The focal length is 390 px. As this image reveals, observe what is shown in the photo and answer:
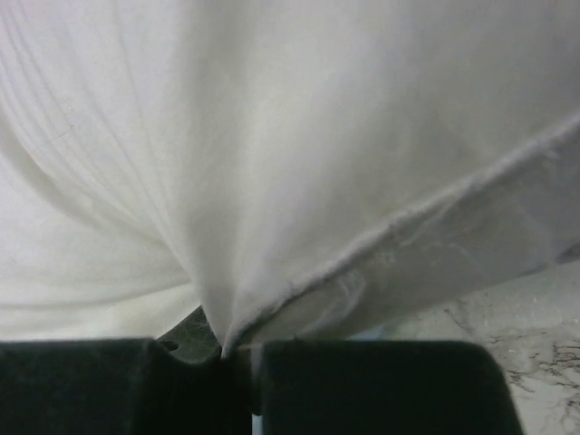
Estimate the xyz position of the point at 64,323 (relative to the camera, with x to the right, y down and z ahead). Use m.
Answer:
(-0.100, 0.047, 0.169)

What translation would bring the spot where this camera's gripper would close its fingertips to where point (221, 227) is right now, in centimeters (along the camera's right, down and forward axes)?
(-1.4, -1.6, -0.7)

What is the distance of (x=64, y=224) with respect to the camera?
0.167 m

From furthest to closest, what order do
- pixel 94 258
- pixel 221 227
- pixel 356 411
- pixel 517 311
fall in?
pixel 517 311 → pixel 94 258 → pixel 221 227 → pixel 356 411

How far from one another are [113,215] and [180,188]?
0.133 ft

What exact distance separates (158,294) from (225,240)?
0.142 ft

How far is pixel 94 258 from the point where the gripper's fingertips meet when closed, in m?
0.074

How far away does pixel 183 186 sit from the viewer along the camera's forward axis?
0.469ft

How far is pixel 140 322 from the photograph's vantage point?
0.159 meters

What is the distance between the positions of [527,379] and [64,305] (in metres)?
0.277

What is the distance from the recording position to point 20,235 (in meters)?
0.174

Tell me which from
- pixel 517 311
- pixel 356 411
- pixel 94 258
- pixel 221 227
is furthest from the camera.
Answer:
pixel 517 311

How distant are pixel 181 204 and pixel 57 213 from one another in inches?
2.67

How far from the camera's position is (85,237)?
0.165m

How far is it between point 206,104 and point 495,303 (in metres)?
0.228

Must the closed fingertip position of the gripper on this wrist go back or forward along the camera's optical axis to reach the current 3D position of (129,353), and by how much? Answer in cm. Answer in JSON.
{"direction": "back", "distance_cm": 11.7}

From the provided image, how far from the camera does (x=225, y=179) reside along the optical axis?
0.143 metres

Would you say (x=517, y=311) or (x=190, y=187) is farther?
(x=517, y=311)

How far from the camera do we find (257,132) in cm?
14.6

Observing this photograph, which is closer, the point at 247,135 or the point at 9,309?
the point at 247,135

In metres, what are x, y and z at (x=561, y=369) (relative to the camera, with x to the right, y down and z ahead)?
(0.166, 0.093, 0.243)

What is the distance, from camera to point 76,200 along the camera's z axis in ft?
0.552

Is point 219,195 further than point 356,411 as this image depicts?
Yes

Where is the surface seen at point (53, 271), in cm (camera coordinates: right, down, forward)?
(-10.4, 2.4, 16.8)

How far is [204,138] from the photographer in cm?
14.5

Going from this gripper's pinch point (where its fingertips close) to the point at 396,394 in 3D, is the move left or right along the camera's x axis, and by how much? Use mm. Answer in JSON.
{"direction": "right", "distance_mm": 19}
